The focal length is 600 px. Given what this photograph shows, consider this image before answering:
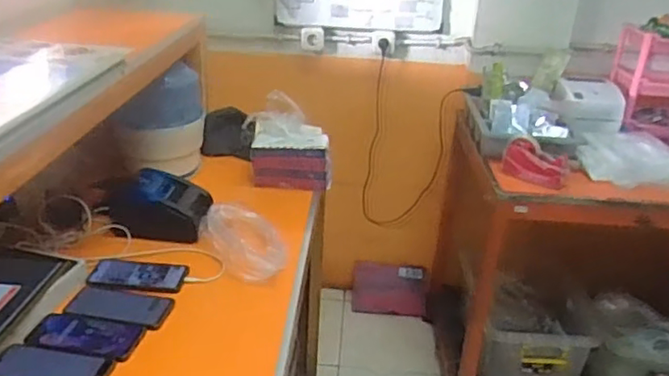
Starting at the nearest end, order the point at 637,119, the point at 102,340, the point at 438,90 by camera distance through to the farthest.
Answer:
the point at 102,340
the point at 637,119
the point at 438,90

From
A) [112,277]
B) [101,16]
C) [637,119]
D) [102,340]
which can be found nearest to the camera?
[102,340]

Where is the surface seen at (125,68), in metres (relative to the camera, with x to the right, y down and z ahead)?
(-0.391, -0.222, 1.128)

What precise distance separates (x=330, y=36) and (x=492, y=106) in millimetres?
683

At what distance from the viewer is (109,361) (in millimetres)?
919

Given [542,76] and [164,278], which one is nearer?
[164,278]

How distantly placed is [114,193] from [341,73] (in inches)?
39.56

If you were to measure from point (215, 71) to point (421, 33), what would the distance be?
2.558 ft

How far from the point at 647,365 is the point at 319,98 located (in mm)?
1373

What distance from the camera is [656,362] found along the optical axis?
5.977 ft

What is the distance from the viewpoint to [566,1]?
71.69 inches

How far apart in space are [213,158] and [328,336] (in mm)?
953

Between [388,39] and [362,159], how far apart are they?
0.438 meters

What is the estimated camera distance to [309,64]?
7.070 ft

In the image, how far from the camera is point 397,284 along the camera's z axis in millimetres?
2887

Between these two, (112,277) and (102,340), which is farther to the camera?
(112,277)

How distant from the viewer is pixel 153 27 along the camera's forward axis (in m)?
1.481

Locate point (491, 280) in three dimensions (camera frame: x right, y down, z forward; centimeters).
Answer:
(46.4, 27.3, 178.5)

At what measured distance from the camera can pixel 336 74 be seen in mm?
2135

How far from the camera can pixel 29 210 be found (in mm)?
1259

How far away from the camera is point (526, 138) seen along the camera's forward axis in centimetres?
154.0

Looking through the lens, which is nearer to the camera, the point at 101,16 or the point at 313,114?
the point at 101,16

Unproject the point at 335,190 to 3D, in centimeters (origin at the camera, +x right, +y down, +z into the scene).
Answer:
(0.5, 1.1, 231.6)
